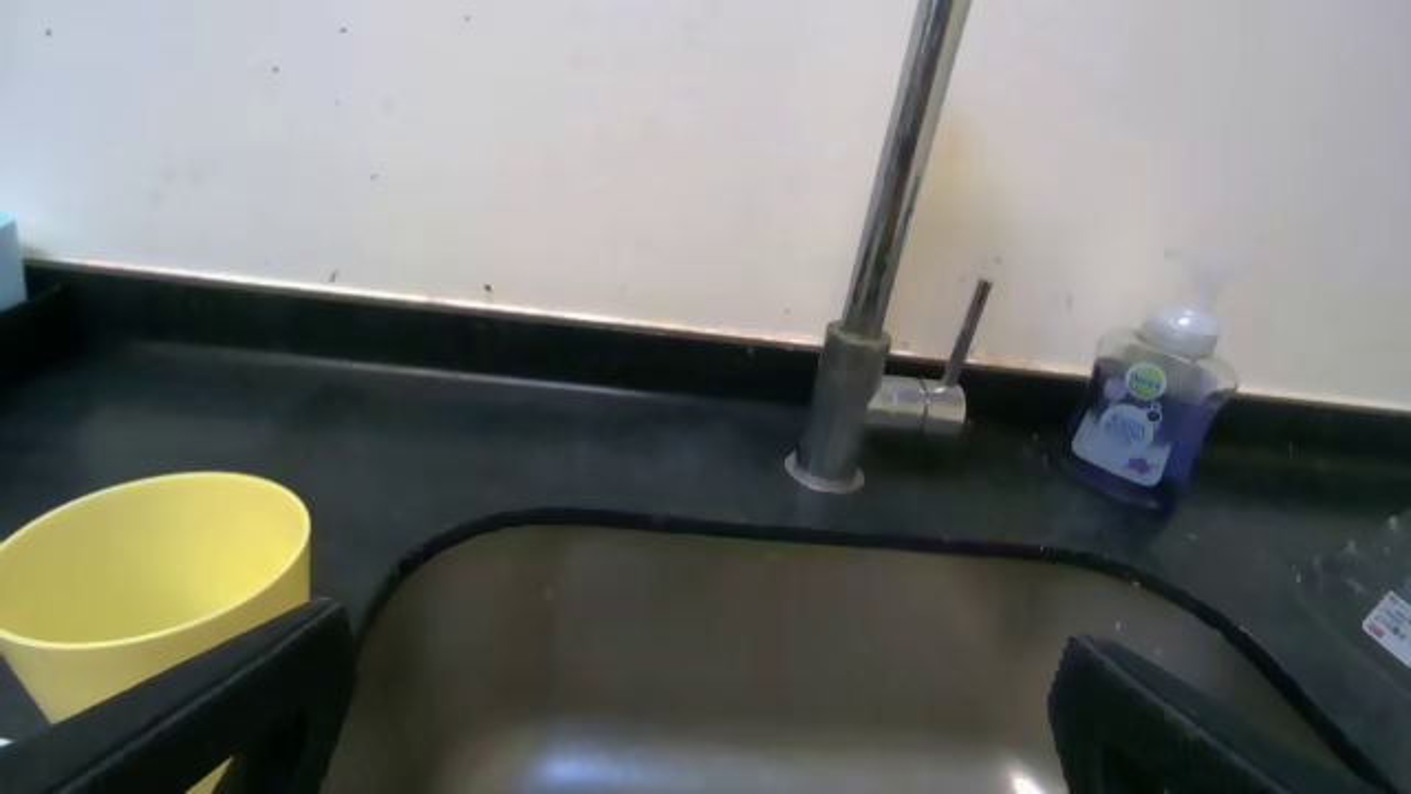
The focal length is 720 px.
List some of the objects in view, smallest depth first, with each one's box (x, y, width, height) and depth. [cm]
1. yellow cup: [0, 472, 311, 249], 22.3 cm
2. metal faucet: [785, 0, 185, 494], 38.7 cm
3. metal sink: [324, 527, 1012, 267], 39.1 cm

